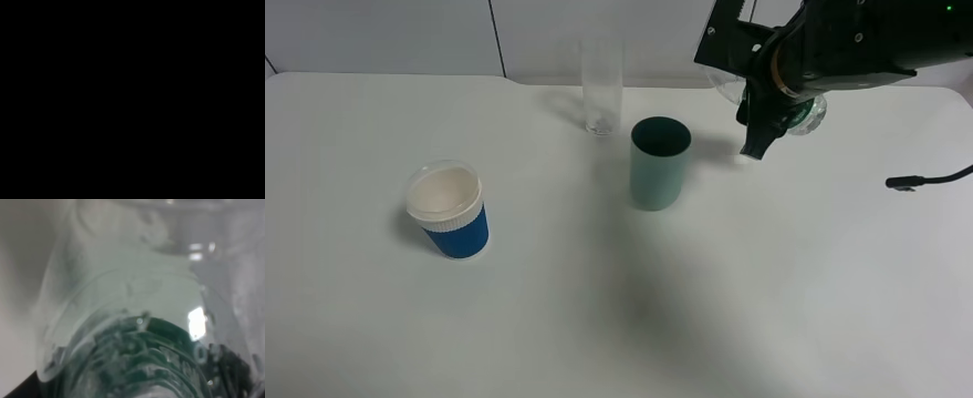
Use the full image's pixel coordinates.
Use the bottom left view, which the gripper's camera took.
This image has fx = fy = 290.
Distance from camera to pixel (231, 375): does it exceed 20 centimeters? nope
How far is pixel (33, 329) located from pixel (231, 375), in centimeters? 15 centimeters
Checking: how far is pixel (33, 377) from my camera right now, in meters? 0.09 meters
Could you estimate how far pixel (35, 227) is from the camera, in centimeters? 20 centimeters
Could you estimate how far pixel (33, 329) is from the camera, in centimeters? 20 centimeters
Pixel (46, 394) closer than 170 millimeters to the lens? yep
